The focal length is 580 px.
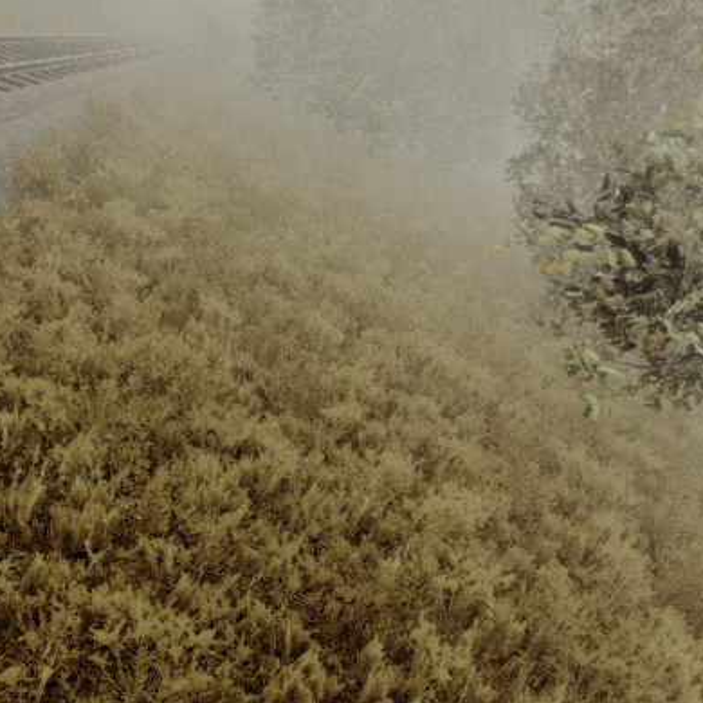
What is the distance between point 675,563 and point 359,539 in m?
3.27

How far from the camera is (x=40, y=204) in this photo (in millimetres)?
7444

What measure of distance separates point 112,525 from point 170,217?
20.6 ft

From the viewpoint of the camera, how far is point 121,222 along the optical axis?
7.92 meters

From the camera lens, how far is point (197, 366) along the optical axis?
206 inches

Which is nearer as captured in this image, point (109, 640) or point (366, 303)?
point (109, 640)

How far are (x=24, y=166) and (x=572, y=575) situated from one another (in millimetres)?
8593

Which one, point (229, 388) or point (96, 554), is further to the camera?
point (229, 388)

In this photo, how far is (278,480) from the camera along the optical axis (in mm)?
4557

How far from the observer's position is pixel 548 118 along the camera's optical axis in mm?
11369

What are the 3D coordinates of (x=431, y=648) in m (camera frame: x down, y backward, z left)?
(1.81, -3.30, -0.49)

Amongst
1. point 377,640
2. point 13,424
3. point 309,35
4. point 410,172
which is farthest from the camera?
point 410,172

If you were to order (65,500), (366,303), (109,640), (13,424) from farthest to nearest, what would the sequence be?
1. (366,303)
2. (13,424)
3. (65,500)
4. (109,640)

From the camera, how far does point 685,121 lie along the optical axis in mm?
5752

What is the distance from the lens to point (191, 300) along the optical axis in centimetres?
717

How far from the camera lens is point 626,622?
3914 millimetres

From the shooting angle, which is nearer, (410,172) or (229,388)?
(229,388)

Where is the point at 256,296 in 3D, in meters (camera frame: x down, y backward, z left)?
(-0.63, -7.22, 1.14)

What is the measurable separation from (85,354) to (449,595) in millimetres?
3695

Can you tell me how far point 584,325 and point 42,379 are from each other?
9617 millimetres

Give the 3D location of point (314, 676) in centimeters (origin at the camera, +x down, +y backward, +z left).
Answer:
(187, -312, 21)

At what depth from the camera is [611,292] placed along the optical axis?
5.18 metres

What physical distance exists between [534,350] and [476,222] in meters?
12.2
